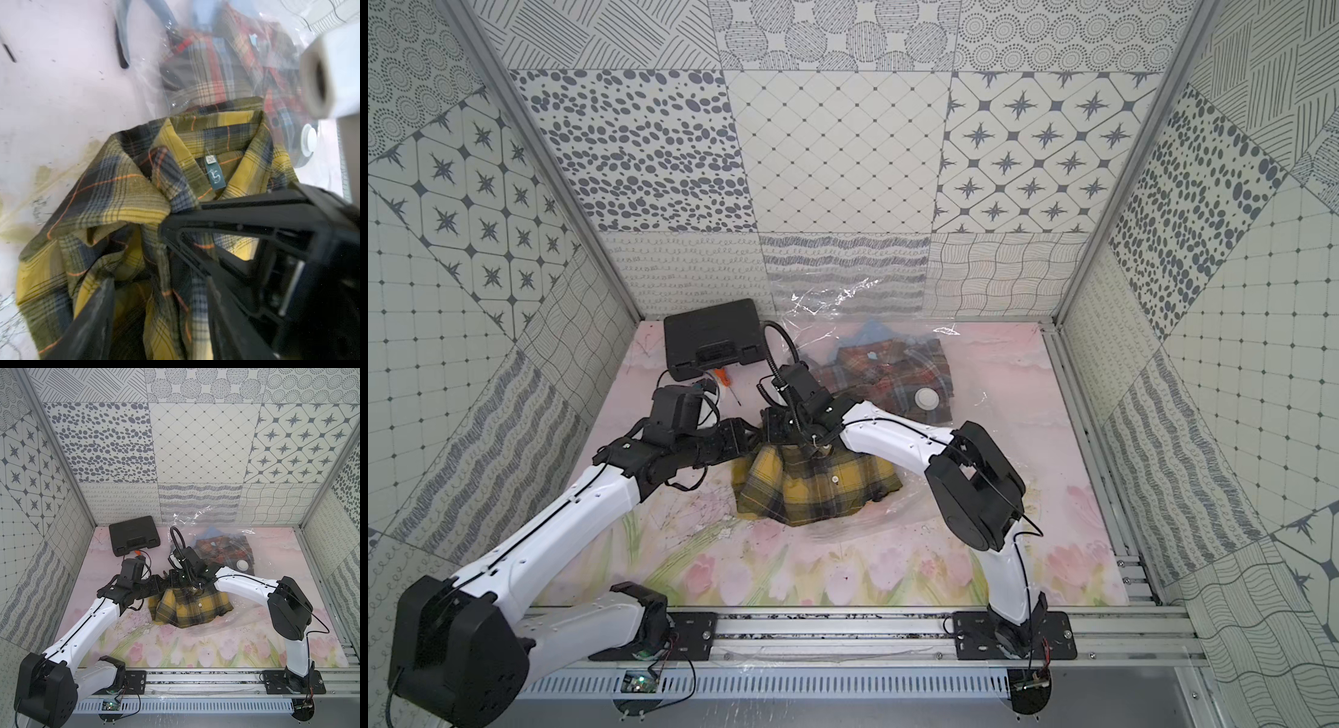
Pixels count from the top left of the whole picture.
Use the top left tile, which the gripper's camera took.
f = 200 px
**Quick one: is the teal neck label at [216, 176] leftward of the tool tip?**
no

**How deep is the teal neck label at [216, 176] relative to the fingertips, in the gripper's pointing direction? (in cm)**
12.9cm ahead.

